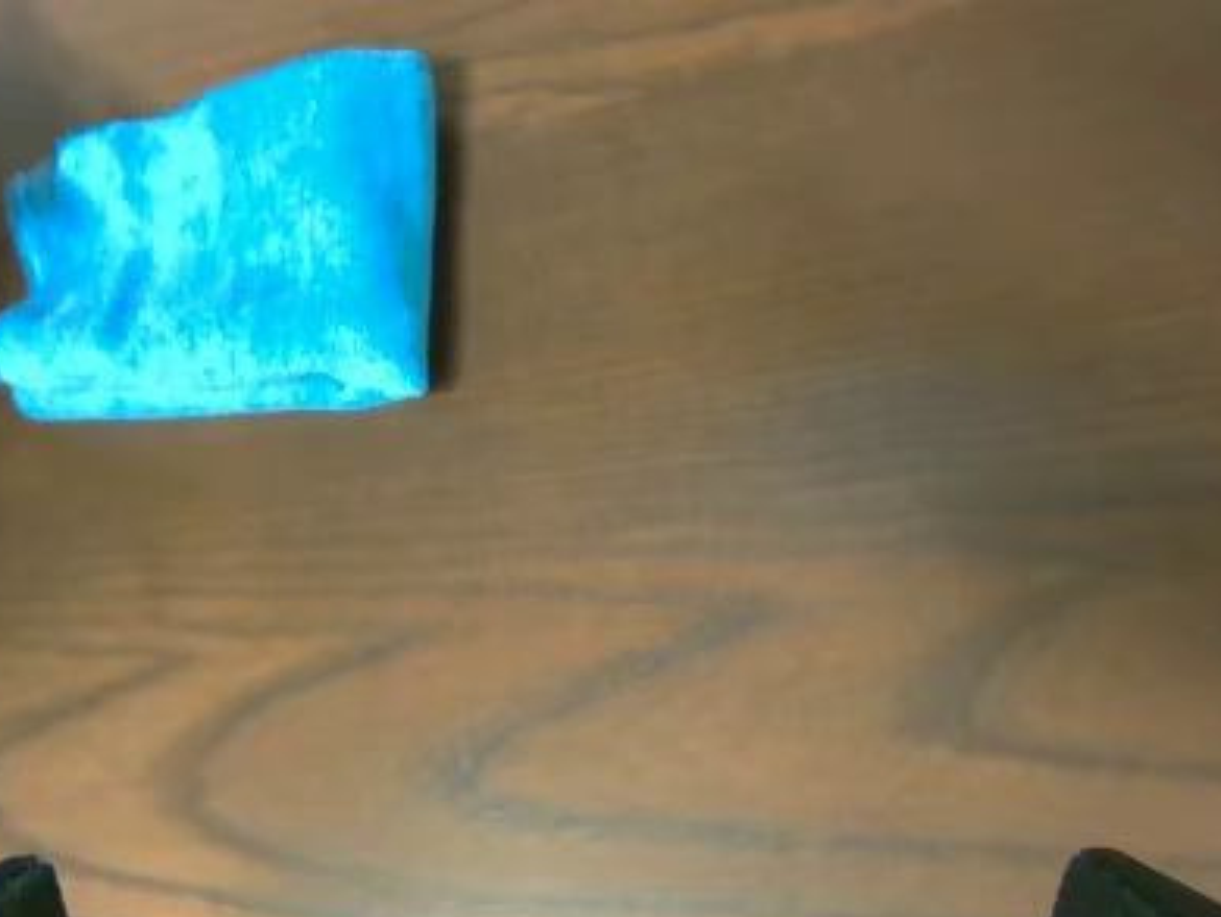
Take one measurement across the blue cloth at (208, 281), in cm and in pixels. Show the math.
Physical size ~ 10.9 cm
Edges: (208, 95), (208, 414)
Size in the image = 414 - 95 = 319 px
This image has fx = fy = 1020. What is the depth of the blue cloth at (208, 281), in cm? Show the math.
Depth = focal length * physical size / size in the image = 1020 * 10.9 / 319 = 34.9 cm
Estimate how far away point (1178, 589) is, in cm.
25.3
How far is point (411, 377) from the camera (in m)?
0.318
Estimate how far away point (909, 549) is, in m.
0.276
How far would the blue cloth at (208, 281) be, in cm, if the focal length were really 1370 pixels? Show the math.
Depth = focal length * physical size / size in the image = 1370 * 10.9 / 319 = 46.8 cm
